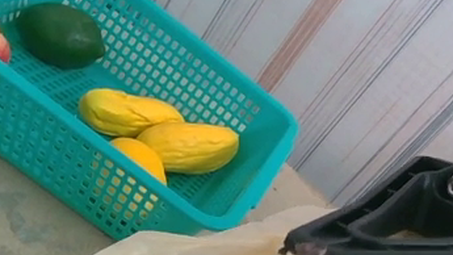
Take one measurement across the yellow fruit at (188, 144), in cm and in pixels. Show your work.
Physical size ≈ 5.1 cm
Endpoints: (187, 172), (189, 124)
Size in the image = √((189 − 187)² + (172 − 124)²) = 48 px
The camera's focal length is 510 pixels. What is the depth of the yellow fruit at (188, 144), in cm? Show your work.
Distance from the camera = focal length × physical size / size in the image = 510 × 5.1 / 48 = 54.2 cm
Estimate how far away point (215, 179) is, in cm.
58.6
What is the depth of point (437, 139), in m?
0.720
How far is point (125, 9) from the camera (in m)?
0.576
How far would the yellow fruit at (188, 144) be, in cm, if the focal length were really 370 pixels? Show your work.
Distance from the camera = focal length × physical size / size in the image = 370 × 5.1 / 48 = 39.3 cm
